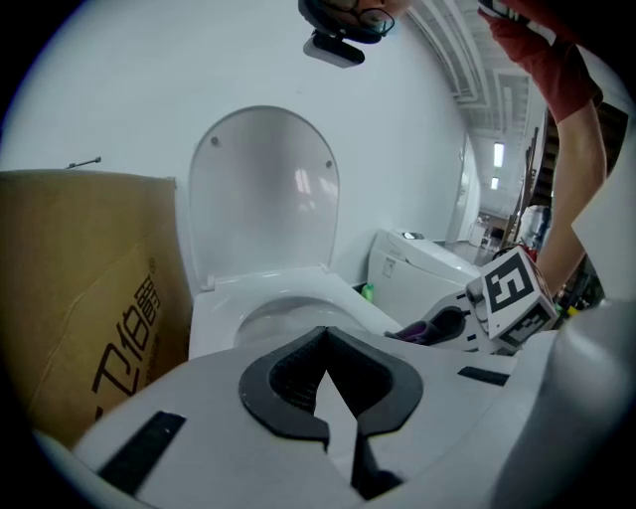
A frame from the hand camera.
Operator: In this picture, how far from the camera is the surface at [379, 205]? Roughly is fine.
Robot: 87 cm
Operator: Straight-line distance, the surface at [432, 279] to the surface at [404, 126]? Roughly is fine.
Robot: 101 cm
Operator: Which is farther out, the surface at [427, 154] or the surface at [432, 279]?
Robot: The surface at [427, 154]
